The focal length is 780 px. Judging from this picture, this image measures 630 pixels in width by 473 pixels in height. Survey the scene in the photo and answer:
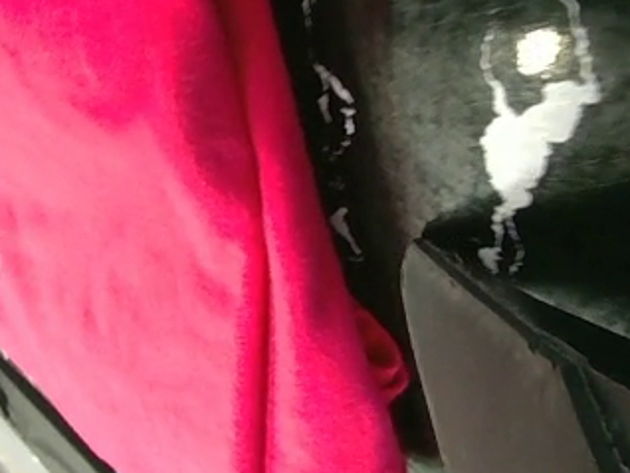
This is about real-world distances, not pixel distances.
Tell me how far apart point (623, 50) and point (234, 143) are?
2.50 inches

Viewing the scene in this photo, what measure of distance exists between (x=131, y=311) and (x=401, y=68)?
10.3 centimetres

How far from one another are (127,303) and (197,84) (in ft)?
0.285

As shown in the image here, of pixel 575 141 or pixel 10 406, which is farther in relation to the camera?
pixel 10 406

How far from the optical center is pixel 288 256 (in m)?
0.150

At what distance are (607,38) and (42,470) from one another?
2.172 feet

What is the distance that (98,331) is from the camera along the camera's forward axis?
0.217m

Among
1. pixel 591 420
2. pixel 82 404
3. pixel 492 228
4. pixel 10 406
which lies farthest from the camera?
pixel 10 406

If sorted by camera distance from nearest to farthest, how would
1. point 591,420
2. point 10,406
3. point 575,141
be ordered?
point 591,420, point 575,141, point 10,406

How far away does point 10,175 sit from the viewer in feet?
0.686

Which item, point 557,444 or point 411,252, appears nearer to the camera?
point 557,444

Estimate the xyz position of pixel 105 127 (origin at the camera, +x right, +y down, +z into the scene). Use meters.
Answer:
(-0.041, -0.021, 0.148)

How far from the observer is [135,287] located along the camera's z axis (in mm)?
192

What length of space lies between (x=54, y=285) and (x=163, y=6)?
0.132m

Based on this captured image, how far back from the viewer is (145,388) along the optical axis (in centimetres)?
21.1

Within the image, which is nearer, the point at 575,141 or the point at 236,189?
the point at 575,141

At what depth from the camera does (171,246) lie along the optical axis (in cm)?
16.9

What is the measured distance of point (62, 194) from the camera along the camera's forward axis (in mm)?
193

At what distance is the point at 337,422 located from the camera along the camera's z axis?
0.174 m

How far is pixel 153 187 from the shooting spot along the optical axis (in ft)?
0.514

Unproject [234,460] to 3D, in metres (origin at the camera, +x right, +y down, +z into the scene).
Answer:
(-0.020, 0.054, 0.193)

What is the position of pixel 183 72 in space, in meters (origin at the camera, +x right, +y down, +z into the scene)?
(-0.022, -0.027, 0.126)

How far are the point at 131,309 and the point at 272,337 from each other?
5.0 cm
